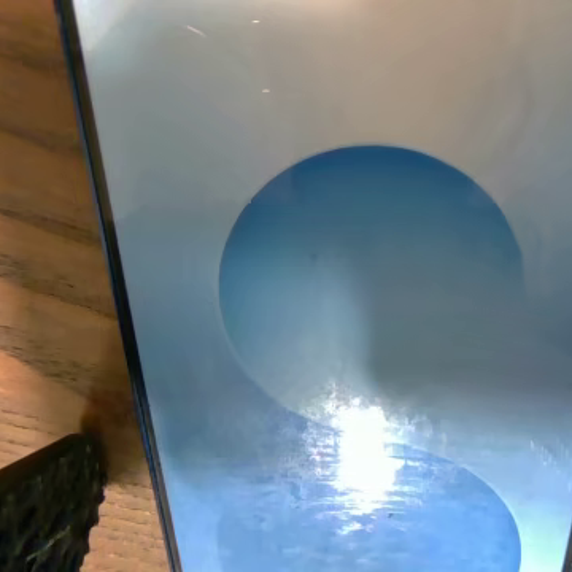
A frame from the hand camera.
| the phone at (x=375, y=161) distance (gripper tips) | 0.057 meters |
